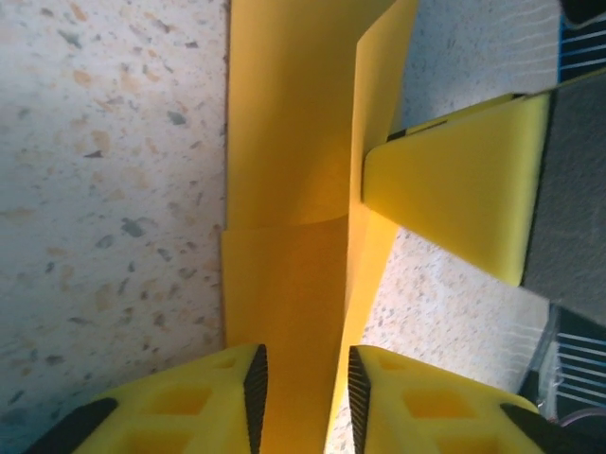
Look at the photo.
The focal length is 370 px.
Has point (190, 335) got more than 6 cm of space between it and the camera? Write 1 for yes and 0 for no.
1
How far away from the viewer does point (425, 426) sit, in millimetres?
roughly 57 mm
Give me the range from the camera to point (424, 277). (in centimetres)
roughly 19.1 cm
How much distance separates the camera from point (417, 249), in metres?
roughly 0.182 m
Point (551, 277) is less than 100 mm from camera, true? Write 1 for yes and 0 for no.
1
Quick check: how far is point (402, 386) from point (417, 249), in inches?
roughly 4.8 in
